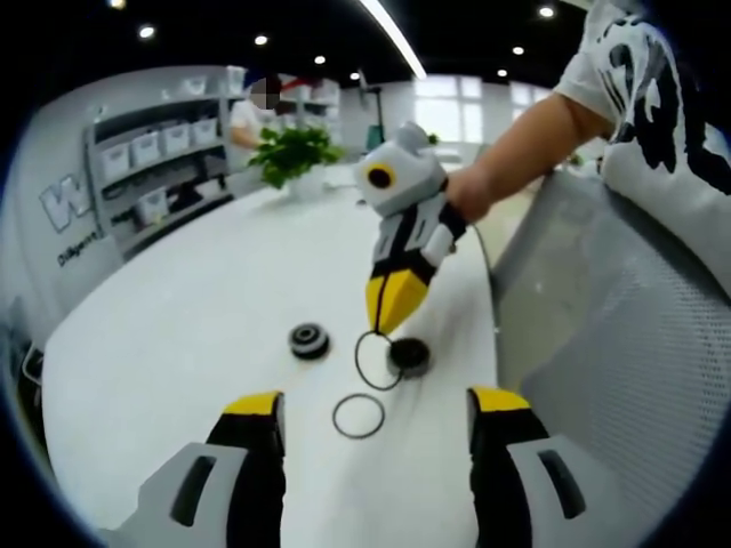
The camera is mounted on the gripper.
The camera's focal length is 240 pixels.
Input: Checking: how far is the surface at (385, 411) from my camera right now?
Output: The z-distance from the camera to the surface at (385, 411) is 7.2 inches.
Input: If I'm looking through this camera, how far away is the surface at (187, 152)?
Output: The surface at (187, 152) appears at a camera distance of 57.7 inches.
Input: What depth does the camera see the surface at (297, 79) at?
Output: The z-distance from the camera to the surface at (297, 79) is 111.1 inches.
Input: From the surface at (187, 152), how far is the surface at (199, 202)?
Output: The surface at (187, 152) and the surface at (199, 202) are 21.0 inches apart.
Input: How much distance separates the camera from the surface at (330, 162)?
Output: The surface at (330, 162) sits 32.0 inches from the camera.
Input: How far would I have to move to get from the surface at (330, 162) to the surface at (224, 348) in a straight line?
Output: The distance separating the surface at (330, 162) and the surface at (224, 348) is roughly 30.1 inches.
